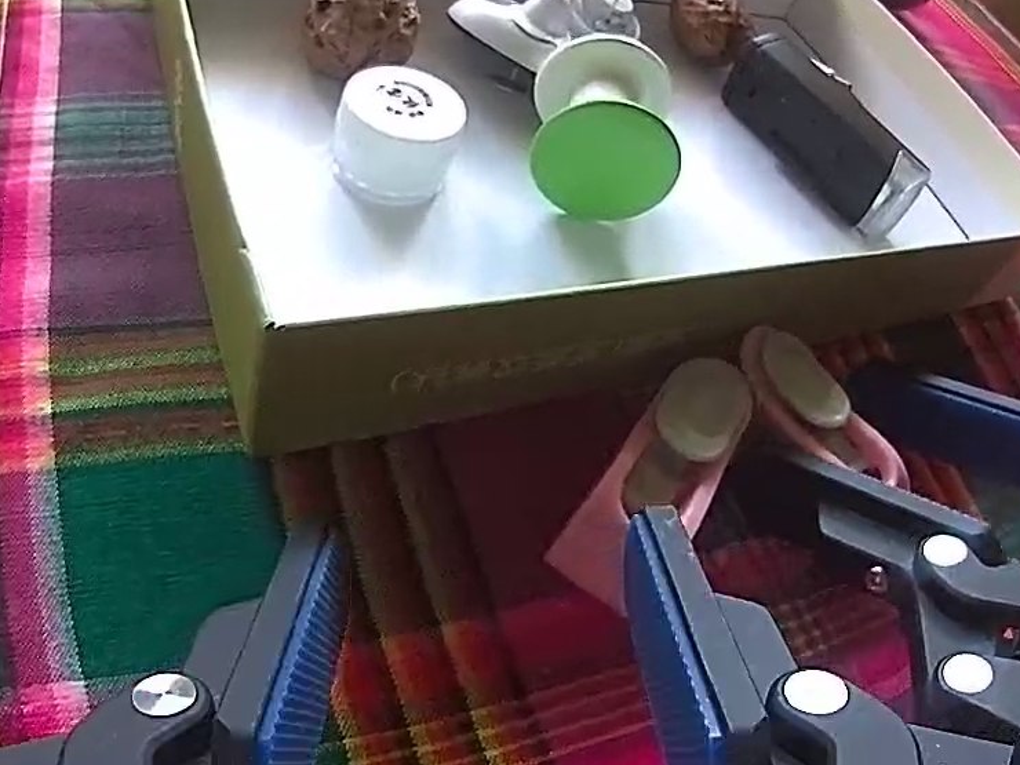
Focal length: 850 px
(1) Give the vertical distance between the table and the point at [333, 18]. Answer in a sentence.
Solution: Relative to the table, the height of the point at [333, 18] is 0.021 m.
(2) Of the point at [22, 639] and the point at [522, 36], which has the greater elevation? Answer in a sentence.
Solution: The one that's higher is the point at [522, 36].
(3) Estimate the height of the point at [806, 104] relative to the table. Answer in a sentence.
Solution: Measured up from the table, the point at [806, 104] is at 0.024 m.
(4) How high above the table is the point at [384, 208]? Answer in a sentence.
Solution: Relative to the table, the height of the point at [384, 208] is 0.000 m.
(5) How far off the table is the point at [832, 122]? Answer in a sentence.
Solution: The point at [832, 122] is 0.026 m above the table.
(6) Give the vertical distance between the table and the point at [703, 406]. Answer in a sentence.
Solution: Relative to the table, the height of the point at [703, 406] is 0.021 m.
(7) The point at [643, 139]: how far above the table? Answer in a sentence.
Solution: The point at [643, 139] is 0.029 m above the table.
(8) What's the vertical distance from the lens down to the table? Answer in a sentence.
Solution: The lens's height over the table is 0.129 m.
